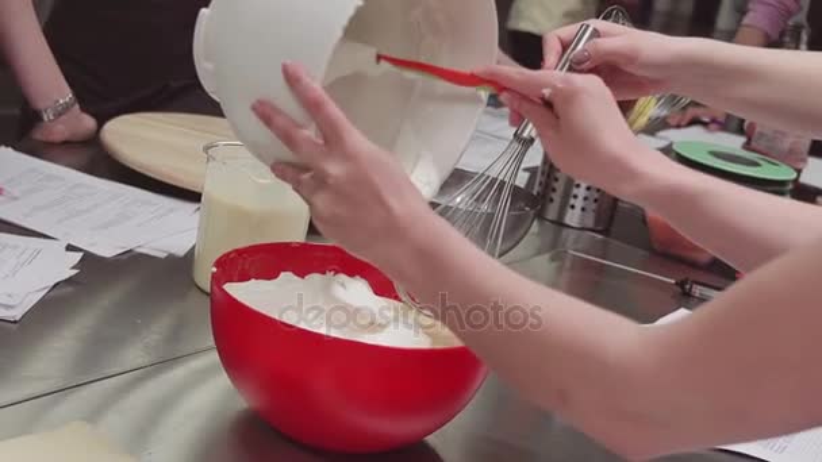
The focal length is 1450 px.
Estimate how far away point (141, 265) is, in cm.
145.7
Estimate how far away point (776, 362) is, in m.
0.99
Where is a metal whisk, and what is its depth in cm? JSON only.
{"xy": [499, 178], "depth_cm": 147.2}
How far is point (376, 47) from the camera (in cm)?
123.9
